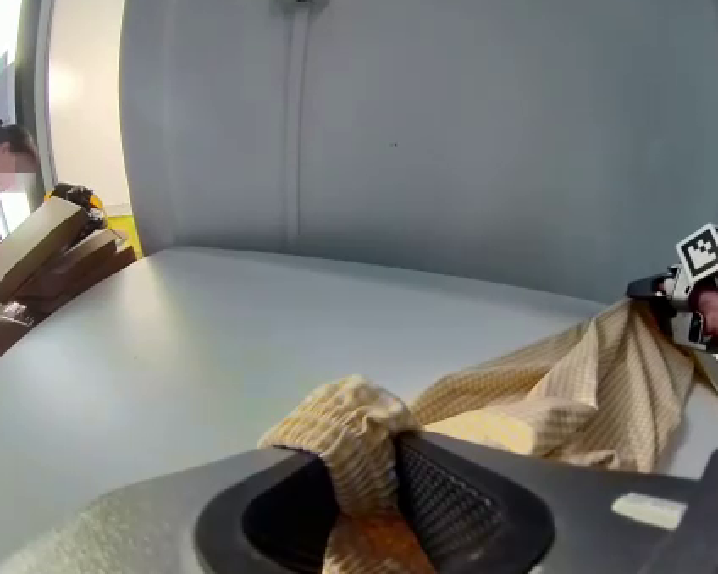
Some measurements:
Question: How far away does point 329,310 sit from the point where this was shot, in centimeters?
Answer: 32.9

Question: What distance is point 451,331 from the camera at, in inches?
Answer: 12.0

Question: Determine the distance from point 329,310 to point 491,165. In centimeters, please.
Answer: 39.0

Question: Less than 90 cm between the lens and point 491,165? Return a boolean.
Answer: true

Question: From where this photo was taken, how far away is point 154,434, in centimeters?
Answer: 15.1

